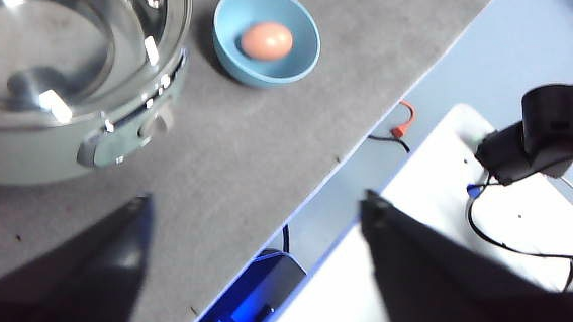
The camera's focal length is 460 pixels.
Operator: Would a 3 cm gap between the fingers be wide enough for the brown egg?
1) No
2) Yes
Robot: 1
Operator: hey, in this photo is the brown egg on the left or right side of the lid?
1) right
2) left
Robot: 1
